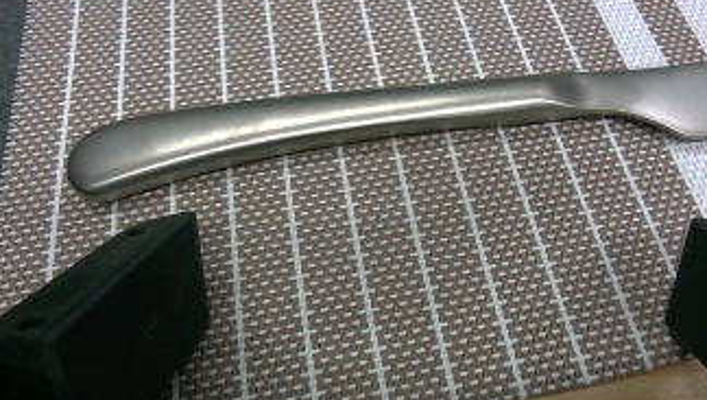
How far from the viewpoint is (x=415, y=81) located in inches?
4.68

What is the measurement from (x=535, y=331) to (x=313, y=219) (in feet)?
0.17

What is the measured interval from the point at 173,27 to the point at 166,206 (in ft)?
0.17

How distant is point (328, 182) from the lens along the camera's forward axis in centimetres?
10.8

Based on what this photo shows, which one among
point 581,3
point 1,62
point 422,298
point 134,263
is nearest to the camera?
point 134,263

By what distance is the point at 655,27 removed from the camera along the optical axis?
12.2 cm

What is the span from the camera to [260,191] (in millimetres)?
108

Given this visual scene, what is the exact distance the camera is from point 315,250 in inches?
3.98

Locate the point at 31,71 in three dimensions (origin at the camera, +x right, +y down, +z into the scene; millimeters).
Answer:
(-81, -32, 127)

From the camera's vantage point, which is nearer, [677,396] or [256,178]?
[677,396]

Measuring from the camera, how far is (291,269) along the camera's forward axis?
0.327ft

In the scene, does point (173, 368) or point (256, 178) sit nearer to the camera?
point (173, 368)

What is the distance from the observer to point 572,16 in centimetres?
12.5

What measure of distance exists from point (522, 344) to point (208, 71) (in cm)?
9.9

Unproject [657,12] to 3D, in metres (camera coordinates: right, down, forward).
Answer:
(0.083, -0.052, 0.124)

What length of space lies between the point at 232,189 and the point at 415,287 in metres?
0.05

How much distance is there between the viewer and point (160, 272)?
7.4 cm

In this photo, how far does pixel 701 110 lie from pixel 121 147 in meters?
0.13

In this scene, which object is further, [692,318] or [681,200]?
[681,200]

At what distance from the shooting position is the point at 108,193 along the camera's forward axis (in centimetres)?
10.5

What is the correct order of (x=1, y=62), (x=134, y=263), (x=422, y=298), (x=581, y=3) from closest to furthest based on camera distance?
(x=134, y=263) → (x=422, y=298) → (x=581, y=3) → (x=1, y=62)

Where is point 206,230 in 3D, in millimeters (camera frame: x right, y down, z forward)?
(-32, 7, 105)

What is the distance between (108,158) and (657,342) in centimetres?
12.0
